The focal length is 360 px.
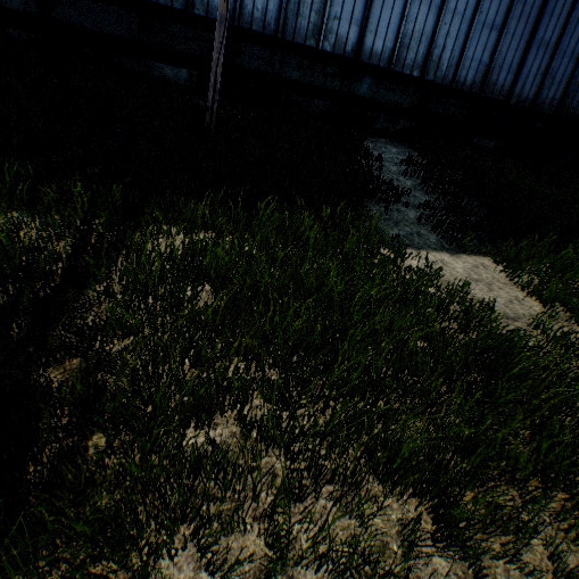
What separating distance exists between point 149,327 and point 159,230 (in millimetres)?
1695

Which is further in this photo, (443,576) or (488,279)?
(488,279)

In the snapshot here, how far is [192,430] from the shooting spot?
3.33 meters

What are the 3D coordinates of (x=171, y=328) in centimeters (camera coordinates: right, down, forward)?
(-116, 36, 363)

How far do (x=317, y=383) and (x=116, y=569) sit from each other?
7.32 ft

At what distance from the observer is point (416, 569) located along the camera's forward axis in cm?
296

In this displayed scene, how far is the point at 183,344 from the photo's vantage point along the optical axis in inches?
140

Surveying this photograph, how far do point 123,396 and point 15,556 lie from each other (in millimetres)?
1065

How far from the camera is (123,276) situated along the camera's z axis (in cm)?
430

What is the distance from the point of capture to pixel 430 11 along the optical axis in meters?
12.3

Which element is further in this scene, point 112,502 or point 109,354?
point 109,354

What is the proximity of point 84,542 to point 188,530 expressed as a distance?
66cm

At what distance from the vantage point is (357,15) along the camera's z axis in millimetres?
11792

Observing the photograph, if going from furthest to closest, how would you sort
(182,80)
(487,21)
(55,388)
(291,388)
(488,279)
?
1. (487,21)
2. (182,80)
3. (488,279)
4. (291,388)
5. (55,388)

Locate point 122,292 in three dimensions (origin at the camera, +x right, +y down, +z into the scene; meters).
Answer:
(-1.86, 0.02, 4.09)

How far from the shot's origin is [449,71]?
531 inches

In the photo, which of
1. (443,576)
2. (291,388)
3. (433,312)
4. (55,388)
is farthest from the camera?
(433,312)

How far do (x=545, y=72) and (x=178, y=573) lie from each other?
20.0 m

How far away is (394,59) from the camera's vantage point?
12672mm

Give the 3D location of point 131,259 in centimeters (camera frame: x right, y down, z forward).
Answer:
(-201, -40, 464)

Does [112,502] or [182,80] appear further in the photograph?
[182,80]

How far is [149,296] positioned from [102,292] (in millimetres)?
510

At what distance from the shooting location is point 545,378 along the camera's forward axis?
4.43 meters
